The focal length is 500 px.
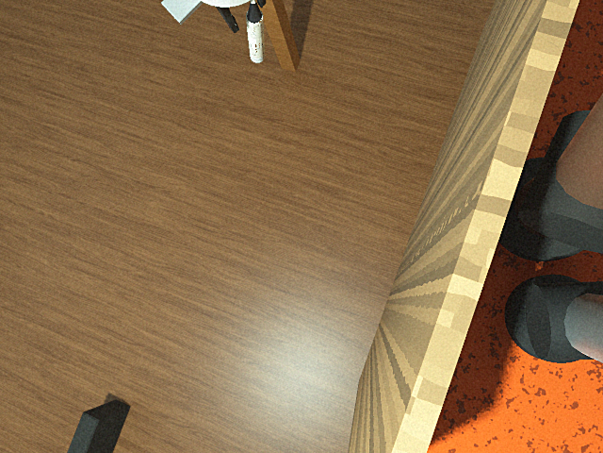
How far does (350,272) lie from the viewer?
5.195 ft

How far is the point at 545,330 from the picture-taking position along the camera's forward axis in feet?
1.776

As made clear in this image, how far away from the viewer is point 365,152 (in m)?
1.634

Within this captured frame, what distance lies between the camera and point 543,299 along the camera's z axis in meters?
0.544

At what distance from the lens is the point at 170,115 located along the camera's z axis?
5.743 ft

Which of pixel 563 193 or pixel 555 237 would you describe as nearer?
pixel 563 193

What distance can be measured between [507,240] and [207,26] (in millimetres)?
1477

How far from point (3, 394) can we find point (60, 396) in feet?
0.726

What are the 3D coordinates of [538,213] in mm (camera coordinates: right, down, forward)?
(236, -13, 509)

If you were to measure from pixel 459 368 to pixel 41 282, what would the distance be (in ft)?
5.071

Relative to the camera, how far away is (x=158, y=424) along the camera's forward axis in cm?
159.4

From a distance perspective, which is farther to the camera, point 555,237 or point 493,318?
point 493,318

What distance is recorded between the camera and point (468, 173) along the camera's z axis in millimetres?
468

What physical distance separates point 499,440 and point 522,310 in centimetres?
17.0

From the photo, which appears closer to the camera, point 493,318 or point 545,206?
point 545,206

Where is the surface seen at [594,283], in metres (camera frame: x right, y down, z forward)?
(0.317, 0.062, 0.555)

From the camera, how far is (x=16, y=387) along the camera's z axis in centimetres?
167.9

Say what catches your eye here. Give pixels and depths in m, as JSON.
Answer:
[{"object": "marker", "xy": [255, 32], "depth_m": 0.539}]
